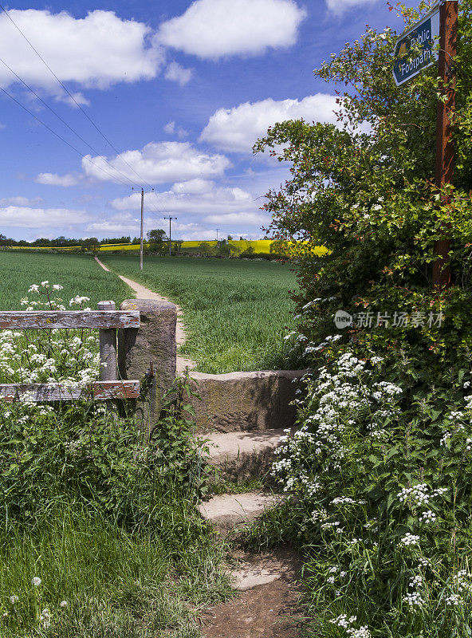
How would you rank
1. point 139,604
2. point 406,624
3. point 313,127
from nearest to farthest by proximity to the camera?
point 406,624 < point 139,604 < point 313,127

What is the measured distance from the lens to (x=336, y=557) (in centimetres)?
293

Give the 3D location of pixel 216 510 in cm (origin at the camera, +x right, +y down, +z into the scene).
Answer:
(-17, 164, 376)

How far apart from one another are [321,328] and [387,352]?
0.98 metres

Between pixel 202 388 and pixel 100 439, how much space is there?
133 cm

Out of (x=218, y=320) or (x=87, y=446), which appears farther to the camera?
(x=218, y=320)

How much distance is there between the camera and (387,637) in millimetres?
2410

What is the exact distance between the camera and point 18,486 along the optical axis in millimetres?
3357

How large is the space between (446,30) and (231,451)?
13.7 feet

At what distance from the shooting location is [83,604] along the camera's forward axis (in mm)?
2850

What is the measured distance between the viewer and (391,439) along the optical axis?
3289 mm

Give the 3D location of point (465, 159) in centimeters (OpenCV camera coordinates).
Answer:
(205, -142, 393)

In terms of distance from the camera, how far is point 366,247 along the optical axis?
4211 mm

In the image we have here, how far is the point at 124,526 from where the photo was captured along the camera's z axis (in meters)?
3.40

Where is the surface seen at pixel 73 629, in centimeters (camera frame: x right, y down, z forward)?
(-102, 195, 276)

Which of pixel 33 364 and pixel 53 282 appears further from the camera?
pixel 53 282

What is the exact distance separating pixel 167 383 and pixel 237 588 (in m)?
1.75

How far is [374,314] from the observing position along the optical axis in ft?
13.9

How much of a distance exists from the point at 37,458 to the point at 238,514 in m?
1.69

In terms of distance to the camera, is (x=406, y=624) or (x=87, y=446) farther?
(x=87, y=446)

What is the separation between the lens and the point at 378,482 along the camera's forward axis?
9.17 ft

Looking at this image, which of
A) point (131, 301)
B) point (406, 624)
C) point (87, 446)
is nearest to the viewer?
point (406, 624)

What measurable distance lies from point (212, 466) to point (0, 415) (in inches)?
73.8
